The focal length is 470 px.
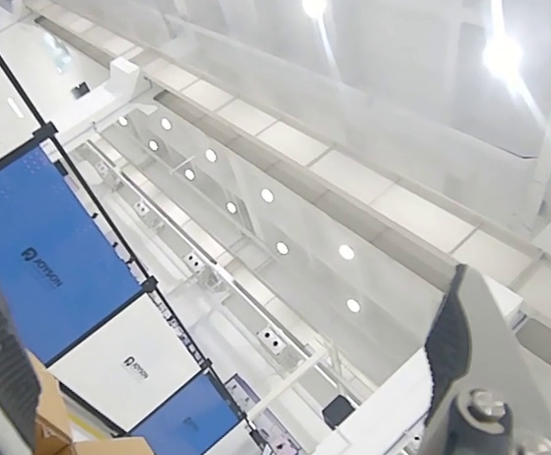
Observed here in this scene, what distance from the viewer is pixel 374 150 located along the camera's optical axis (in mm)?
8183

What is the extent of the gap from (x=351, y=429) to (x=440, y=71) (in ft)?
17.628

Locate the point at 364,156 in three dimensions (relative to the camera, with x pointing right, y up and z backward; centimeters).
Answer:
(151.1, 121.3, -837.1)

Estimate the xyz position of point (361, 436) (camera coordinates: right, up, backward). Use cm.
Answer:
(132.5, -322.6, -731.5)

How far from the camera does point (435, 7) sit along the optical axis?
605.9cm

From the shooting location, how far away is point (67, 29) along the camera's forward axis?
10.526m

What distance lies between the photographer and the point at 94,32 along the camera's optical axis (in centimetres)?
1053.6

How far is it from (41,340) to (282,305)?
22.123 ft

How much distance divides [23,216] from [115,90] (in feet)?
27.613

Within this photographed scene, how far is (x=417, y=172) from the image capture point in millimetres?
7910

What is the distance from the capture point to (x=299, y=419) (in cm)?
805.5

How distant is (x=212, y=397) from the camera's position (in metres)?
5.038

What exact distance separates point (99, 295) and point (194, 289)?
6.354 meters

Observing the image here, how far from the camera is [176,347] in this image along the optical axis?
418.6 cm

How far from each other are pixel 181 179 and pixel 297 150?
3.355 meters

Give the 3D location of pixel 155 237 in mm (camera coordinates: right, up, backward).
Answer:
(-2568, -208, -9974)

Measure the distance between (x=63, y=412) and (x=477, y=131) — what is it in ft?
23.324

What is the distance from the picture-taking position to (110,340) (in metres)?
3.604
